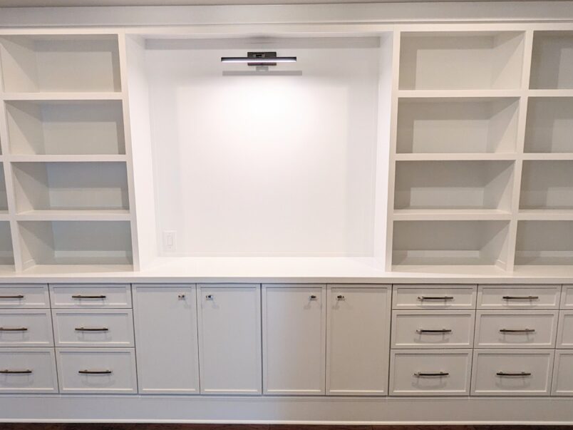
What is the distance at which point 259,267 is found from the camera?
2.66m

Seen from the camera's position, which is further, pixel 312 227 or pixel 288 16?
pixel 312 227

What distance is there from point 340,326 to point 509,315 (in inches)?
40.4

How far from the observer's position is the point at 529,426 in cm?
255

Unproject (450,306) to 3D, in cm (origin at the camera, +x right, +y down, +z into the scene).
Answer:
(99, 55, 248)

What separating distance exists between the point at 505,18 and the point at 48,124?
9.62 ft

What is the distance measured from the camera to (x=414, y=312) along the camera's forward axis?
8.16ft

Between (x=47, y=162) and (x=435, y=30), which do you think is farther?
(x=47, y=162)

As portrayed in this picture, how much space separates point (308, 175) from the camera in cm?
289

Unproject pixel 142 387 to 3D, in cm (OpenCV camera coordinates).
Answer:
(-91, 109, 255)

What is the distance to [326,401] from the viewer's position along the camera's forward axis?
2554 millimetres

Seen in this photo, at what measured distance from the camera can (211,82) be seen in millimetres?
2809

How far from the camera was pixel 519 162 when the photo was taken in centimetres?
247

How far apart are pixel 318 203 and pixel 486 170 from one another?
1151 millimetres

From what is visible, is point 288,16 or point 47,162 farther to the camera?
point 47,162

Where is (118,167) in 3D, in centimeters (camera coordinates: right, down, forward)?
(-117, -33, 286)

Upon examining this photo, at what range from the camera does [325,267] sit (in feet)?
8.67

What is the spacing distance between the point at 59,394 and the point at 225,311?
1203 millimetres

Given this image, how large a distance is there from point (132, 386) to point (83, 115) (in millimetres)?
1821

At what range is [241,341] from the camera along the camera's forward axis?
8.26 ft

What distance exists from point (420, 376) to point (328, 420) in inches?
25.2
